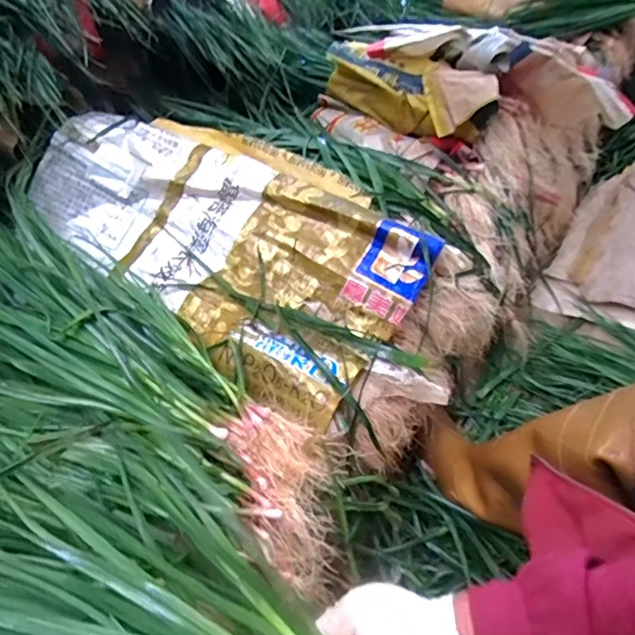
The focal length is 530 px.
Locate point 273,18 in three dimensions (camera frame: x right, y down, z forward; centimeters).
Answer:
(-10.3, -70.5, 124.7)

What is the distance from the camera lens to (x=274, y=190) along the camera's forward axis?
2.590ft

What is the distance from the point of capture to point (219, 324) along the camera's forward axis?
2.363 ft

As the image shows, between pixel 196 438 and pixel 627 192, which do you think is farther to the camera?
pixel 627 192

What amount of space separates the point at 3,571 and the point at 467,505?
55.0 cm

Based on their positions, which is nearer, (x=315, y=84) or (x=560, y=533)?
(x=560, y=533)

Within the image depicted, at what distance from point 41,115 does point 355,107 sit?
56.7cm

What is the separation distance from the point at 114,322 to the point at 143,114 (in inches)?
18.79

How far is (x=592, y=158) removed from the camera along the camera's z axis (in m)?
1.296

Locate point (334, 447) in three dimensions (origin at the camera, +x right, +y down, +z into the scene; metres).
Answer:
(0.021, 0.161, 0.655)

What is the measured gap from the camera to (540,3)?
5.043 ft

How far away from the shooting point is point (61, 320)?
696 mm

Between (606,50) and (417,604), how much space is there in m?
1.619

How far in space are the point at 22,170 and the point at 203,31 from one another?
38.0 centimetres

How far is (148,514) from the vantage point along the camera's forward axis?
1.872 feet

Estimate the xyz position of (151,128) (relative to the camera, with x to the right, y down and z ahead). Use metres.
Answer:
(-0.267, -0.304, 0.851)

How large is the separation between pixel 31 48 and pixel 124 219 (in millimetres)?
256

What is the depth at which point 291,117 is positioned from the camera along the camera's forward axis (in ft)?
3.459

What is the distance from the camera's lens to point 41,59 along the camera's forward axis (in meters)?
0.728

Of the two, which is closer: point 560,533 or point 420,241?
point 560,533

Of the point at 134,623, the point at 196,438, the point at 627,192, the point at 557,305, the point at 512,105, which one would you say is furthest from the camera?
the point at 627,192

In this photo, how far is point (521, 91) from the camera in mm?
1045

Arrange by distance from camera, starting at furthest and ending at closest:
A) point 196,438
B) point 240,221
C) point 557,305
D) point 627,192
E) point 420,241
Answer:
point 627,192 → point 557,305 → point 240,221 → point 420,241 → point 196,438
